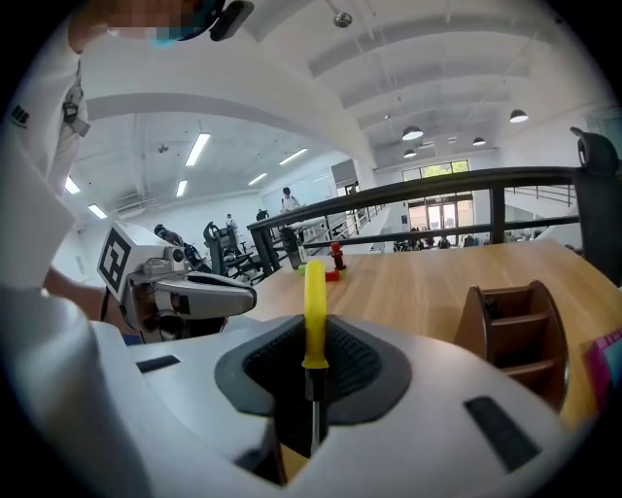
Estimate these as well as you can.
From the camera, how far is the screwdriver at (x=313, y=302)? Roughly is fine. Roughly 11 centimeters from the viewpoint.
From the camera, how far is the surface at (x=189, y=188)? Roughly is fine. Roughly 430 centimeters from the viewpoint.
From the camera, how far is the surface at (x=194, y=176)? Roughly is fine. Roughly 430 centimeters from the viewpoint.
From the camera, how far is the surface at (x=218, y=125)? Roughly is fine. Roughly 256 centimeters from the viewpoint.
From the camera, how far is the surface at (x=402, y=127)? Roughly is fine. Roughly 415 centimeters from the viewpoint.
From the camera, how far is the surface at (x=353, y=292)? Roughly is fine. Roughly 39 centimeters from the viewpoint.
